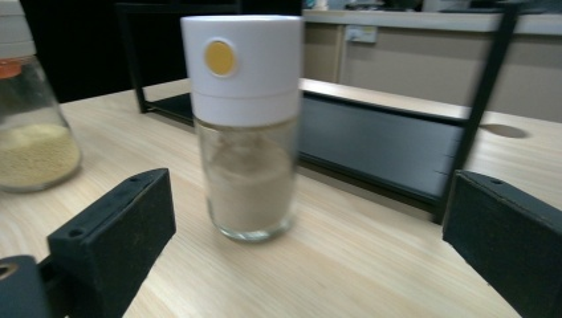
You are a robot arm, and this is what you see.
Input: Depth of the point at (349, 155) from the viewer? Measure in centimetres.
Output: 28.3 cm
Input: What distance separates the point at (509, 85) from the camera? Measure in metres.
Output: 1.150 m
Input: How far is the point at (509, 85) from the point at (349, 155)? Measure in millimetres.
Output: 1251 mm
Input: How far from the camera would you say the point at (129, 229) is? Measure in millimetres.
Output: 68 mm
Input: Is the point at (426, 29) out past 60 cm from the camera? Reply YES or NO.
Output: YES
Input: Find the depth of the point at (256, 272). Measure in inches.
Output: 6.6 in
